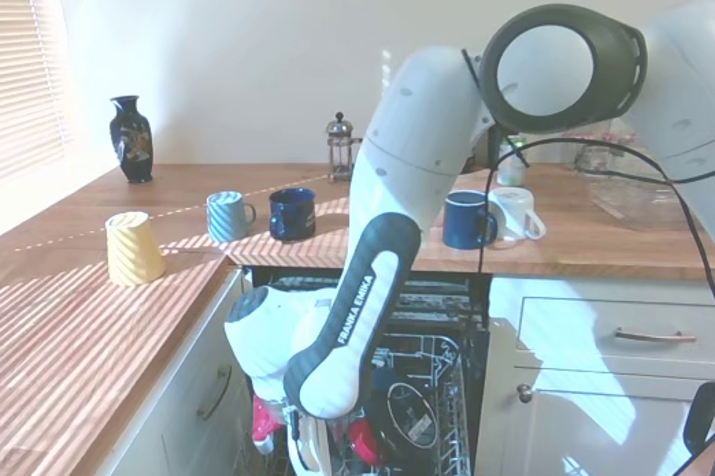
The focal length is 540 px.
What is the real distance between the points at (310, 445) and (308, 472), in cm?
3.4
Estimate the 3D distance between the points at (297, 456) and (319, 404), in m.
0.116
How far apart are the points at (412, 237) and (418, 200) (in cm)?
3.9
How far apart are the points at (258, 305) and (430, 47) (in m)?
0.353
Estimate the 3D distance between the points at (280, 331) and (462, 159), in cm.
30.2
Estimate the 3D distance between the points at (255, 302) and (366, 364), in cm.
16.5
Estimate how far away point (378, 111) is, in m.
0.570
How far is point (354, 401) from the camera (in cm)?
59.3
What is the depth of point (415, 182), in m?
0.551
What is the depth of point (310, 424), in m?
0.717
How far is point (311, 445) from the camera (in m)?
0.682
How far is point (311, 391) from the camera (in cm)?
58.8
